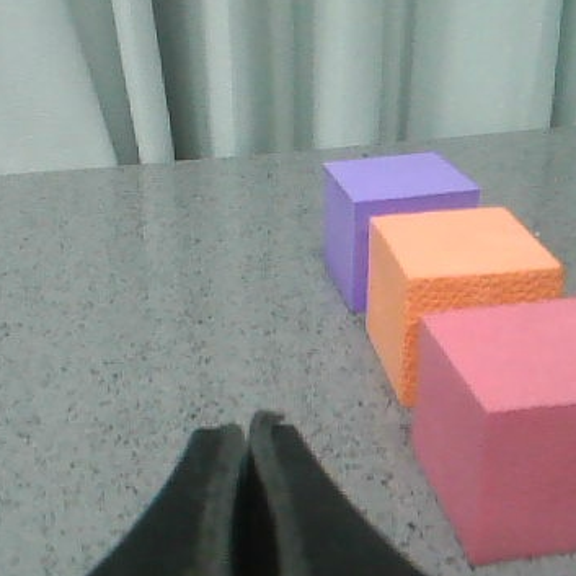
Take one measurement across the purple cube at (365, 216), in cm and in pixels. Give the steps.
Actual size ≈ 7.7 cm
Edge pixels: (325, 254), (434, 153)
Apparent size = √((434 − 325)² + (254 − 153)²) = 149 px
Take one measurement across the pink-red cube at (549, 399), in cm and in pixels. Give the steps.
Actual size ≈ 7.9 cm
Edge pixels: (539, 302), (567, 552)
Apparent size = √((567 − 539)² + (552 − 302)²) = 252 px
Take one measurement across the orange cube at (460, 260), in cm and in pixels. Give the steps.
Actual size ≈ 7.9 cm
Edge pixels: (367, 330), (516, 219)
Apparent size = √((516 − 367)² + (330 − 219)²) = 186 px
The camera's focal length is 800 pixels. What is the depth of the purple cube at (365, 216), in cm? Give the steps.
Depth = focal length × actual size ÷ apparent size = 800 × 7.7 ÷ 149 = 41.3 cm
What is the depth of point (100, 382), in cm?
34.9
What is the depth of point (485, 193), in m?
0.527
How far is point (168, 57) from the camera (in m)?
0.620
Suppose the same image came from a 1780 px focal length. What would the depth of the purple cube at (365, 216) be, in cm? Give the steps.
Depth = focal length × actual size ÷ apparent size = 1780 × 7.7 ÷ 149 = 92.0 cm
